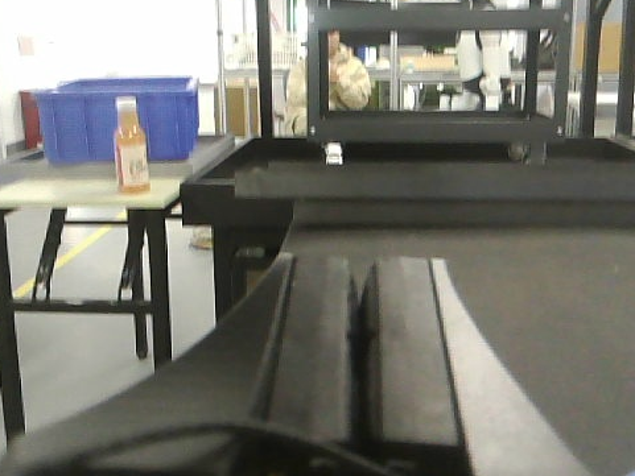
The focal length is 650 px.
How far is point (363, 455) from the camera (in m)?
0.074
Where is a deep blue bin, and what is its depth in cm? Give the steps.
Position in the image: (118, 118)
Edge pixels: (40, 122), (197, 117)
Apparent size = √((197 − 40)² + (122 − 117)²) = 157 px
Physical size ≈ 31.6 cm
Distance = focal length × physical size ÷ apparent size = 650 × 31.6 ÷ 157 = 130.8 cm
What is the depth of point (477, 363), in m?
0.088
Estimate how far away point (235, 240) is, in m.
1.352
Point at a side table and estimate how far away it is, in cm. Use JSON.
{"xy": [86, 193], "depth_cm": 125.2}
